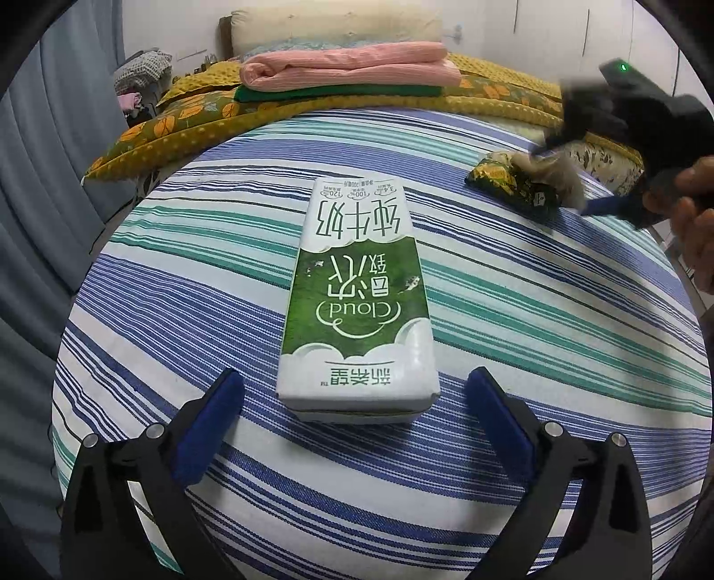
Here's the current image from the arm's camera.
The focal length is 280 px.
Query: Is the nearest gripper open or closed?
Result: The gripper is open.
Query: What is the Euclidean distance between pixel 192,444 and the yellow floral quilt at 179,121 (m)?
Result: 0.401 m
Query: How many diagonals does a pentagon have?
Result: A pentagon has five diagonals.
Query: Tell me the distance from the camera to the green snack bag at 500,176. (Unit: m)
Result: 0.195 m
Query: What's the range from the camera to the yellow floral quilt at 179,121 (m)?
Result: 0.259 m
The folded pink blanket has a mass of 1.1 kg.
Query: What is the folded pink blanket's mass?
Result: The folded pink blanket's mass is 1.1 kg.
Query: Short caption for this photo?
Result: Gripper over a striped bed
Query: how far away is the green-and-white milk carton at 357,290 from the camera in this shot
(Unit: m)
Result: 0.095 m
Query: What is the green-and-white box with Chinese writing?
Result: A milk carton
